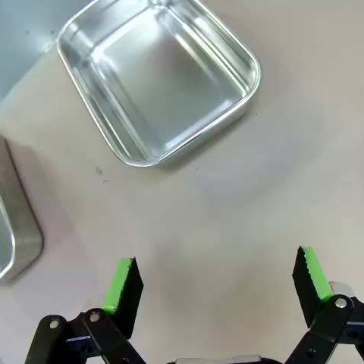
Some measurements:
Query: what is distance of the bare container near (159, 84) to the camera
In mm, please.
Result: 257
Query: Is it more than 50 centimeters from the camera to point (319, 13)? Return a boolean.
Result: false
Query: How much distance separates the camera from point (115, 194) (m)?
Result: 0.260
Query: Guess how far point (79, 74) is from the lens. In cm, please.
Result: 23.0
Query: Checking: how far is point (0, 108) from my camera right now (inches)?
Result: 12.4
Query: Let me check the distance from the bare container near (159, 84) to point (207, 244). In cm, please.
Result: 15.8
